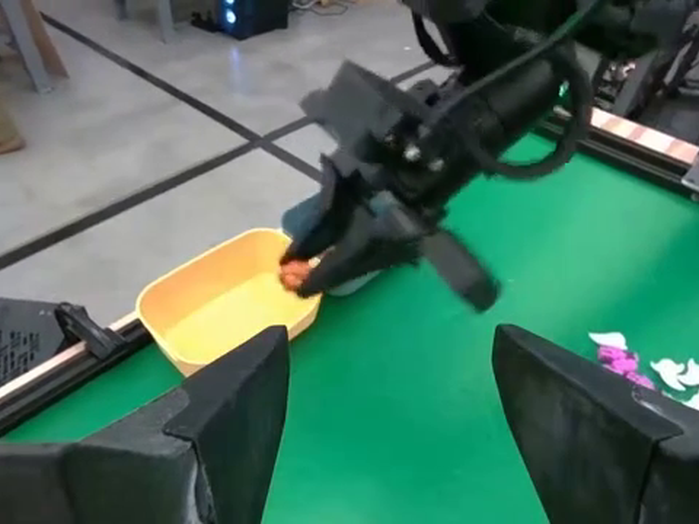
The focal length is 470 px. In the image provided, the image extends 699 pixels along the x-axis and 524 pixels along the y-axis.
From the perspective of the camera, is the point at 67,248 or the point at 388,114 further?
the point at 67,248

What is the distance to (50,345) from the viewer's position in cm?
74.0

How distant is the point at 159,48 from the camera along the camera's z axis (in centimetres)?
294.8

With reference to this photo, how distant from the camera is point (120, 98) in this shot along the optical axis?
2.457 meters

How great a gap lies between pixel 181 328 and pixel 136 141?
2016 millimetres

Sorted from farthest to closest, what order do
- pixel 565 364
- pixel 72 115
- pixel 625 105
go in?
pixel 72 115 > pixel 625 105 > pixel 565 364

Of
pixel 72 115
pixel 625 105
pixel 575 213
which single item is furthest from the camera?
pixel 72 115

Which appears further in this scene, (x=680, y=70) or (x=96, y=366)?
(x=680, y=70)

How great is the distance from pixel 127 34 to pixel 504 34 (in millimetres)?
3526

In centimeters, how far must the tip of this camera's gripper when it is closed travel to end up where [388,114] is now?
15.2

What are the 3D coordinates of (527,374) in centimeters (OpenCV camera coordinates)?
(3.4, 2.1, 8.9)

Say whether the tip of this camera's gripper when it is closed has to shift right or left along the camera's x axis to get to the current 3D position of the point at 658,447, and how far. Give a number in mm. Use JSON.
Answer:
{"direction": "right", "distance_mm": 28}

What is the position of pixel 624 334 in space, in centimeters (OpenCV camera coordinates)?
(28.2, 7.4, 48.2)

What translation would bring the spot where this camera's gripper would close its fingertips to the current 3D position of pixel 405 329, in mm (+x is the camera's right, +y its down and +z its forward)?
(45, 47, 359)

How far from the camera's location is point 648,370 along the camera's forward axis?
17.74 inches

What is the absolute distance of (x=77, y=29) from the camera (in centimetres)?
307.3

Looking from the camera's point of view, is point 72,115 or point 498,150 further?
point 72,115

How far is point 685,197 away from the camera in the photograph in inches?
26.54

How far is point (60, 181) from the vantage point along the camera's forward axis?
1.931 metres

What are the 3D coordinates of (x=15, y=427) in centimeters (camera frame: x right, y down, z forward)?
(-26.2, 13.0, 36.5)

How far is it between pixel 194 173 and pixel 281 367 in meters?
2.072

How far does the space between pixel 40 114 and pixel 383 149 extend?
2649mm

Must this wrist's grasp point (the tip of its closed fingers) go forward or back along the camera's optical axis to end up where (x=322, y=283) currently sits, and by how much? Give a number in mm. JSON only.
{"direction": "forward", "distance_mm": 193}

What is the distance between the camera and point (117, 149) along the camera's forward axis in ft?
6.961

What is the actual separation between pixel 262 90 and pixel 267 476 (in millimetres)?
2748

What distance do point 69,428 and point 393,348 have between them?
0.919ft

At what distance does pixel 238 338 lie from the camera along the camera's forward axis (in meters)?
0.441
